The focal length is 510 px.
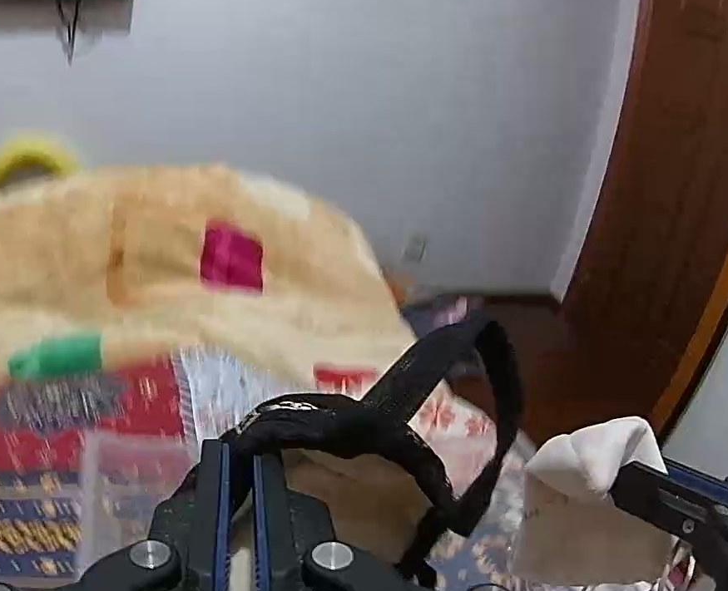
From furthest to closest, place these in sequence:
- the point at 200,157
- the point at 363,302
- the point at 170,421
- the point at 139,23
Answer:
the point at 200,157, the point at 139,23, the point at 363,302, the point at 170,421

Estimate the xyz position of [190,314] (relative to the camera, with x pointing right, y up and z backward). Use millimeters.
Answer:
(-185, -20, -527)

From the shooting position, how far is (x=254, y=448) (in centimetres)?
10.4

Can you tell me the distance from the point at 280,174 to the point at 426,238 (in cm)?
62.3

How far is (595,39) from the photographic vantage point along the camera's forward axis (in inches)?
70.98

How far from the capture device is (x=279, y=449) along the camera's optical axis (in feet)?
0.35

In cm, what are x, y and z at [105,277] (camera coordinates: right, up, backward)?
(-29.8, 2.4, -54.0)

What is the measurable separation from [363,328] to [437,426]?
0.643 feet

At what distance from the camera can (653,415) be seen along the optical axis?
3.916 ft

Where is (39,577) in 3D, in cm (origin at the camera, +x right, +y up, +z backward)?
(-15.5, -14.3, -18.9)

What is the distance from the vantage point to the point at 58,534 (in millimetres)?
219

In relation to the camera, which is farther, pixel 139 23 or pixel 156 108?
pixel 156 108

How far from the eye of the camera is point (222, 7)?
1.19 meters

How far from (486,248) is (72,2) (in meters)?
1.69

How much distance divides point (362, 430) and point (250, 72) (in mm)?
1402

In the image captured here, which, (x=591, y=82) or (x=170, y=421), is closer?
(x=170, y=421)

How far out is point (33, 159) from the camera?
1.11m

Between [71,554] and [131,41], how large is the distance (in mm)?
1300

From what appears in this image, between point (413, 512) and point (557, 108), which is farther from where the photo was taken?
point (557, 108)

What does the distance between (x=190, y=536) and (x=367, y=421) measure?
0.05 meters

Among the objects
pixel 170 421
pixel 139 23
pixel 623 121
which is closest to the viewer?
pixel 170 421

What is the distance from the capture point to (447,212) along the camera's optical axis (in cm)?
186.2

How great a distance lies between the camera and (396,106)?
1567 millimetres
